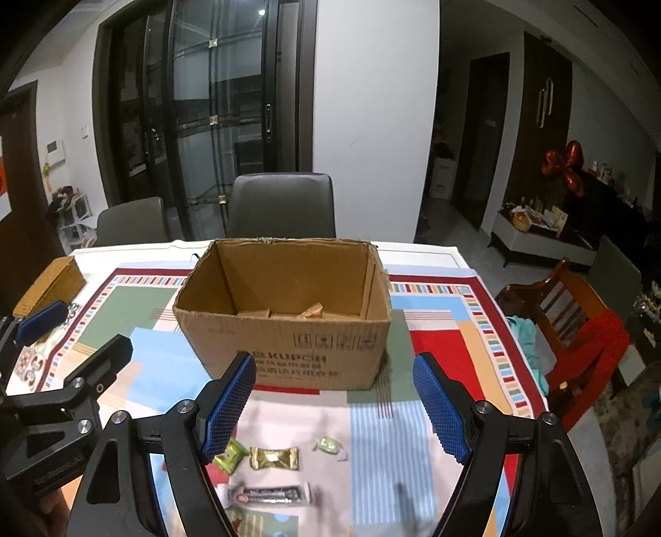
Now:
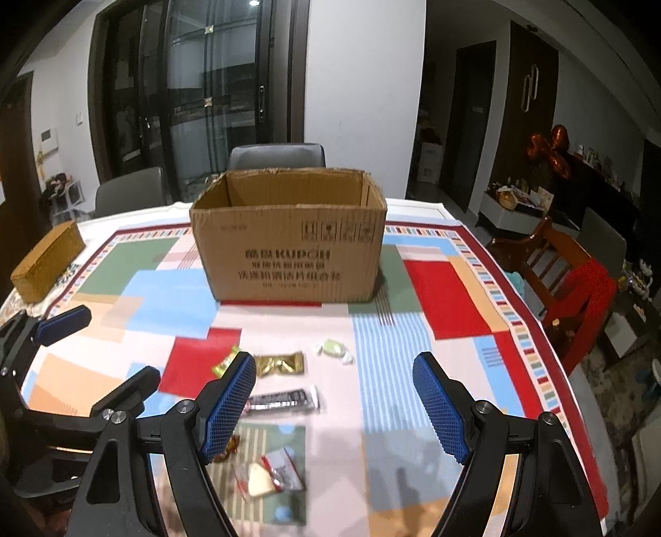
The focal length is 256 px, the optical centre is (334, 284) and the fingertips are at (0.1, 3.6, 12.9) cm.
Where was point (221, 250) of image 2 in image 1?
[210, 347]
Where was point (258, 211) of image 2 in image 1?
[244, 320]
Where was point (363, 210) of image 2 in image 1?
[363, 323]
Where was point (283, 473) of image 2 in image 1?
out of view
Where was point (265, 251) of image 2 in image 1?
[257, 353]
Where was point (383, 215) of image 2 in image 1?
[387, 326]
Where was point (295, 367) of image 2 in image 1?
[290, 463]
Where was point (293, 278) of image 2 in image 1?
[288, 373]
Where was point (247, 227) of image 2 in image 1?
[235, 333]
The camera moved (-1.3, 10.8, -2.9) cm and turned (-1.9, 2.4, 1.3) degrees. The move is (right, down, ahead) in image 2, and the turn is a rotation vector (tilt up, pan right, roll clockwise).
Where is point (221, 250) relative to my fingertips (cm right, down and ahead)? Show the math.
Match in image 1: (210, 347)
Lens distortion: too large to triangulate
Depth: about 28.9 cm
Right of the camera: about -13.8 cm
Down from the camera: about -4.2 cm
Offset = (right, down, depth) - fingertips = (-13.8, -4.2, 28.9) - (0.1, 3.6, 12.9) = (-13.9, -7.8, 16.0) cm
Between the fingers? no
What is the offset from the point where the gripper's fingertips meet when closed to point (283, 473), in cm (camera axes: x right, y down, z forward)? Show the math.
Match in image 1: out of view, so can't triangulate
Depth: about 17.9 cm
Right of the camera: about -4.6 cm
Down from the camera: about 16.9 cm
Offset = (right, down, depth) - fingertips = (-4.6, 16.9, 17.9) - (0.1, 3.6, 12.9) = (-4.7, 13.3, 5.0) cm
Between the fingers? no
